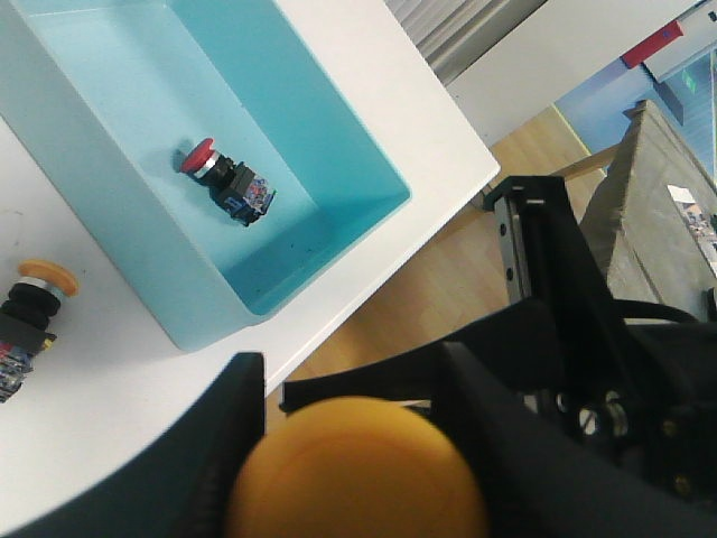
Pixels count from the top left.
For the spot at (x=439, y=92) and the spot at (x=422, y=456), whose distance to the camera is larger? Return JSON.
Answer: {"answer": "spot at (x=439, y=92)"}
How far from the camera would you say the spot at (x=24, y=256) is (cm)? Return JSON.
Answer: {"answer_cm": 36.1}
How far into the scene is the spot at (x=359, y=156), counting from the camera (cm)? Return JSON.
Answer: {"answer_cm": 52.7}
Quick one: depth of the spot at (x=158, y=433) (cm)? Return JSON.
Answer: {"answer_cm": 37.1}
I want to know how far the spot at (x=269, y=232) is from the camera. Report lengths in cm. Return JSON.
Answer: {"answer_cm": 50.8}
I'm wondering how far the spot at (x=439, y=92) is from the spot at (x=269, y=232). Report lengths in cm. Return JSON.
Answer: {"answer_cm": 47.0}
